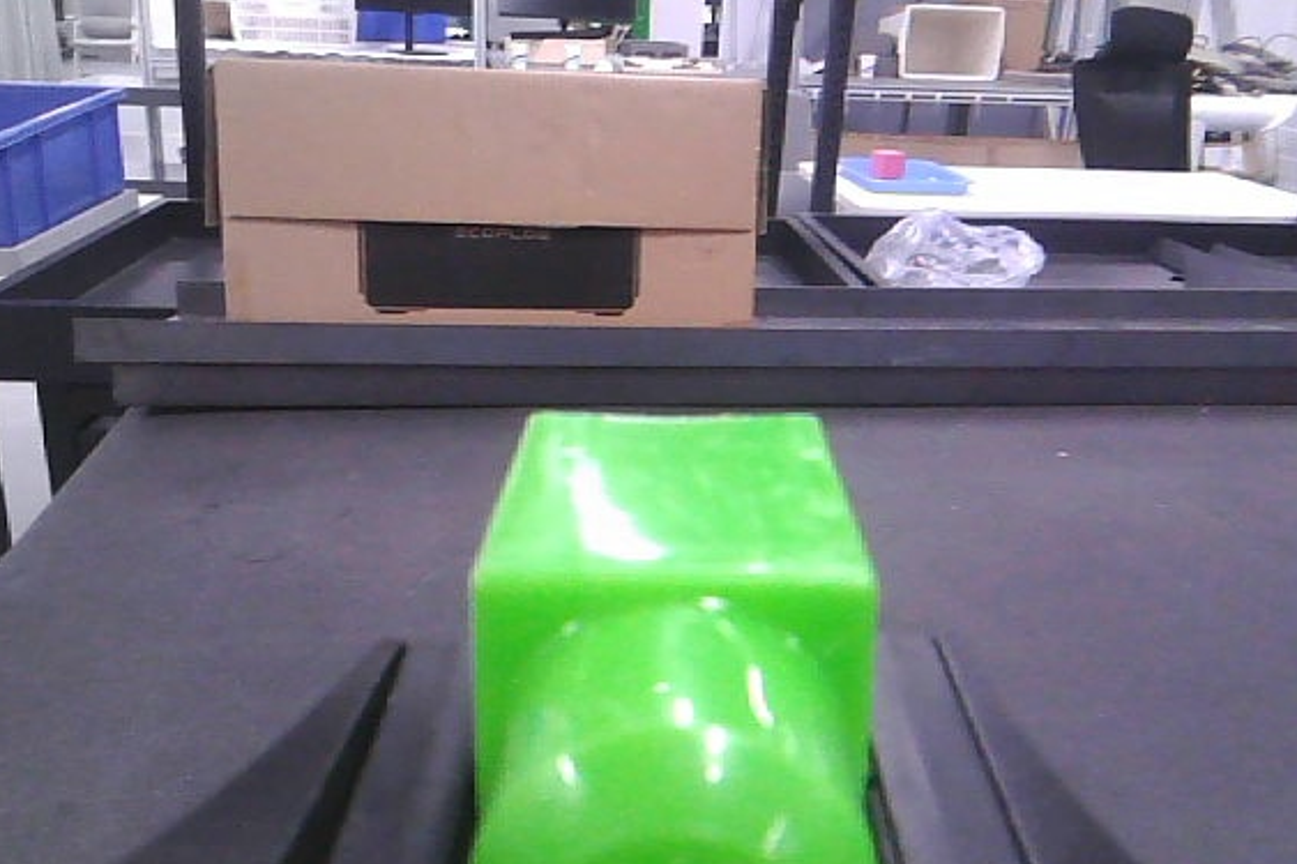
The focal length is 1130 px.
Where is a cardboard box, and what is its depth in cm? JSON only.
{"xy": [484, 185], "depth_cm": 95.7}
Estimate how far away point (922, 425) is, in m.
1.015
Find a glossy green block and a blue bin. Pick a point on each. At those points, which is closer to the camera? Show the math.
Glossy green block: pixel (676, 556), depth ≈ 9.0 cm
Blue bin: pixel (31, 153), depth ≈ 147.9 cm
Comparison: 9.0 < 147.9
Closer: glossy green block
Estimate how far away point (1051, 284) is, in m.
1.796
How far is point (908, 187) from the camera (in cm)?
228.8
